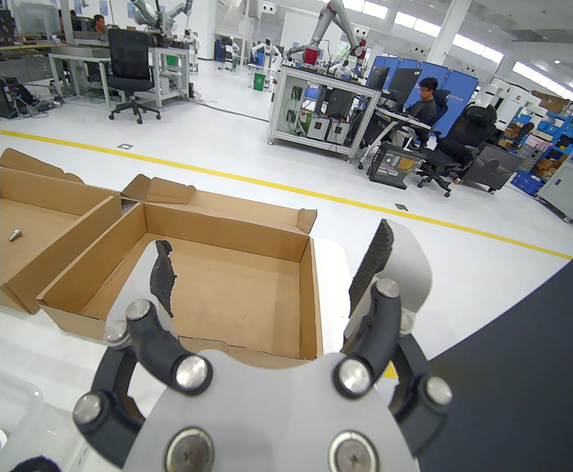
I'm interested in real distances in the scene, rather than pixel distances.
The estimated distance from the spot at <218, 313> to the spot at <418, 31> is 774.1 centimetres.
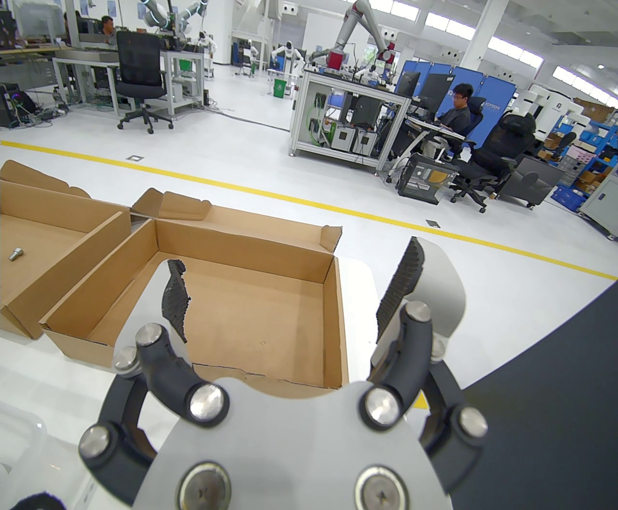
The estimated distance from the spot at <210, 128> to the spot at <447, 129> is 278.6 centimetres.
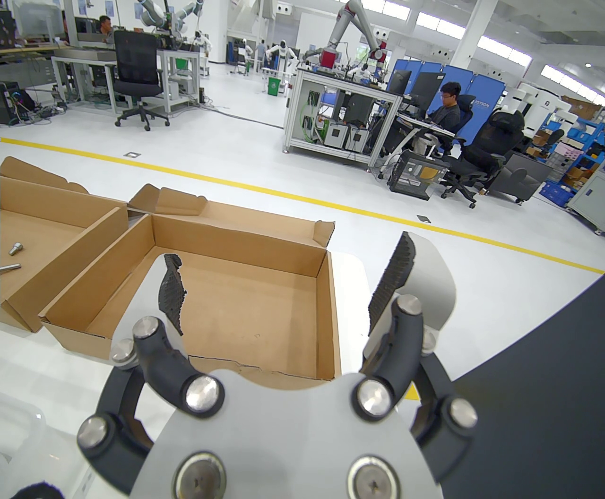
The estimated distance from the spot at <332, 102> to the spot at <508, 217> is 261.7 centimetres.
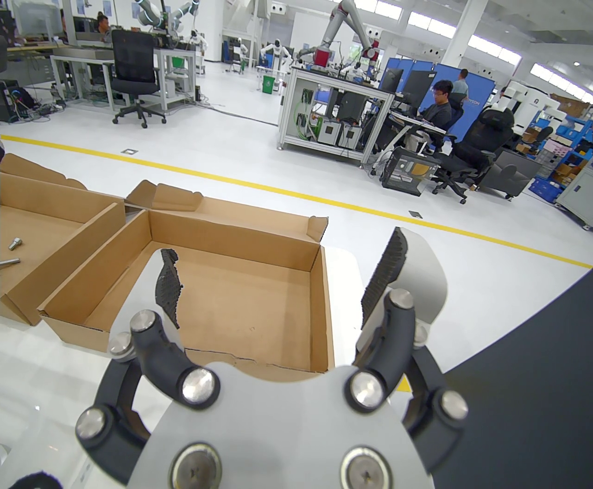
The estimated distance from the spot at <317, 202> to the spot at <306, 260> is 161.8 centimetres.
